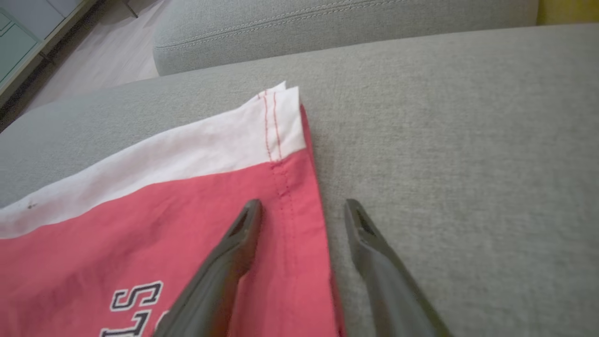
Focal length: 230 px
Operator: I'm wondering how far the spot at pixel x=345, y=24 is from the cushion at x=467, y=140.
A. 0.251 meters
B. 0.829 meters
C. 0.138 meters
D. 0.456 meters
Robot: A.
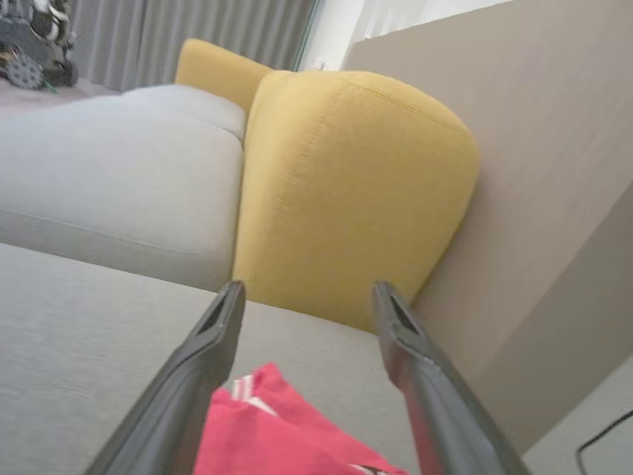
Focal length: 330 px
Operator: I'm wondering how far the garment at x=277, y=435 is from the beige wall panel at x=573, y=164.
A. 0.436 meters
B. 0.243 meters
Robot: A.
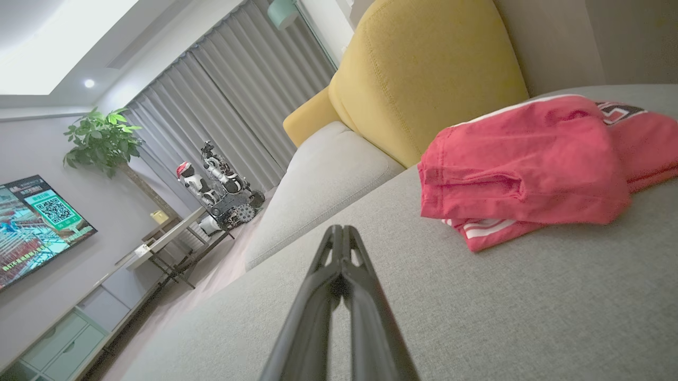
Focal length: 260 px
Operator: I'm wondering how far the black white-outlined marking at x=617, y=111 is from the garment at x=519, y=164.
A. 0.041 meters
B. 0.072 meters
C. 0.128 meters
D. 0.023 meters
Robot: C.
